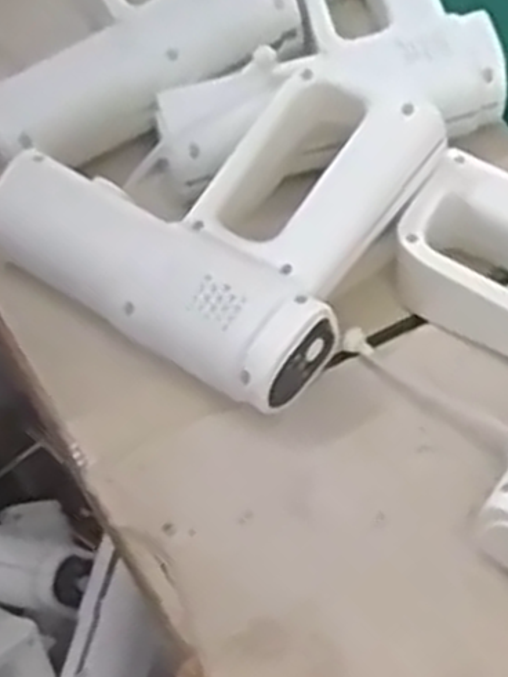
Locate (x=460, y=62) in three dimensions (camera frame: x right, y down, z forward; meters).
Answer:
(0.123, -0.162, 0.674)

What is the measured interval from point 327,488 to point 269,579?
0.194 feet

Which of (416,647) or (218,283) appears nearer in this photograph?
(416,647)

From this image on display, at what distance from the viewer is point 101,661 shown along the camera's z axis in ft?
2.809

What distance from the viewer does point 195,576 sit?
1.786 feet

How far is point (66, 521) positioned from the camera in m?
1.117

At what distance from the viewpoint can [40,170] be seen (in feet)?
2.098

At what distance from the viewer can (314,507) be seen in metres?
0.560

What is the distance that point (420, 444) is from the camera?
0.574 meters

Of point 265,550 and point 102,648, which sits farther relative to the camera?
point 102,648

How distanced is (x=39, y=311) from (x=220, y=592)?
0.713 feet

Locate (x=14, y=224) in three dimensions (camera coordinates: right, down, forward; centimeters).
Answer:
(-13.7, -6.4, 63.4)

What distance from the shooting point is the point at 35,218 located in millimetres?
634

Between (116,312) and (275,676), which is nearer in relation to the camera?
(275,676)

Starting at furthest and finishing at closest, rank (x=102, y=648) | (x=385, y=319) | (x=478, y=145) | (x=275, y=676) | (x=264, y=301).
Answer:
(x=102, y=648) → (x=478, y=145) → (x=385, y=319) → (x=264, y=301) → (x=275, y=676)

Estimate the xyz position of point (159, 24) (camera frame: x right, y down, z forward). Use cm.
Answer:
(-6.0, -19.6, 71.2)

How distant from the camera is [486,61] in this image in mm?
677

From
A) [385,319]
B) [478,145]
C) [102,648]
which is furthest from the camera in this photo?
[102,648]

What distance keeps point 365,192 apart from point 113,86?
18.7 centimetres

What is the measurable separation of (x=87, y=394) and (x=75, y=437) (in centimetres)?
2.8

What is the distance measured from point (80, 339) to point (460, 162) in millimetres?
237

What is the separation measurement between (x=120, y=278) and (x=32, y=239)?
7.3 cm

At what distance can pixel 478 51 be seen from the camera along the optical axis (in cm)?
67.8
